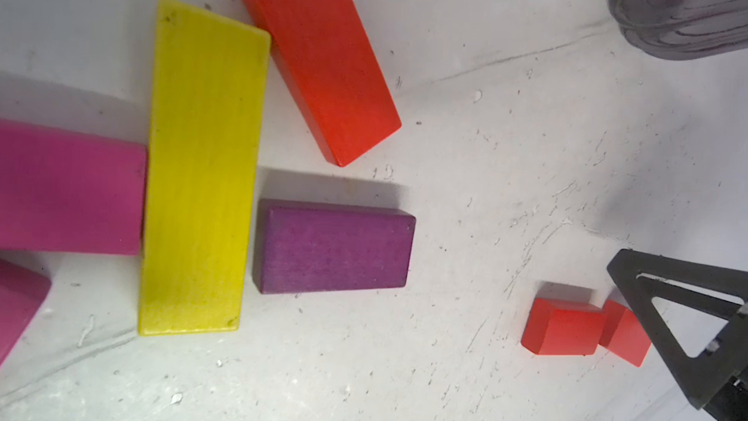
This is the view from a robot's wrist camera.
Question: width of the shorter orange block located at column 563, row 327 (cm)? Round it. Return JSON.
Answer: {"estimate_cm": 3}

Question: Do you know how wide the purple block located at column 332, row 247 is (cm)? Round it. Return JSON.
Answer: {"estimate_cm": 3}

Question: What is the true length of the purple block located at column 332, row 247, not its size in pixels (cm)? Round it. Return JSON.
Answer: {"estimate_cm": 6}

